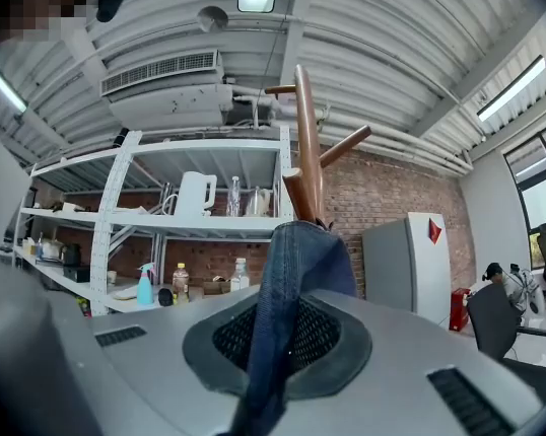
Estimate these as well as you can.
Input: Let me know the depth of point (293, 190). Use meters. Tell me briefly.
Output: Looking through the camera, point (293, 190) is about 0.13 meters away.
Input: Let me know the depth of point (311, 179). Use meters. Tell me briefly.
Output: Looking through the camera, point (311, 179) is about 0.18 meters away.
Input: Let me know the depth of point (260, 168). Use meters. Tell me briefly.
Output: Looking through the camera, point (260, 168) is about 1.00 meters away.
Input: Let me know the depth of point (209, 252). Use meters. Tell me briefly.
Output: Looking through the camera, point (209, 252) is about 1.22 meters away.
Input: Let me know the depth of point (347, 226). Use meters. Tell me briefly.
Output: Looking through the camera, point (347, 226) is about 1.39 meters away.
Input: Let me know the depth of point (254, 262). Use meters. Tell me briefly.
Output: Looking through the camera, point (254, 262) is about 1.24 meters away.
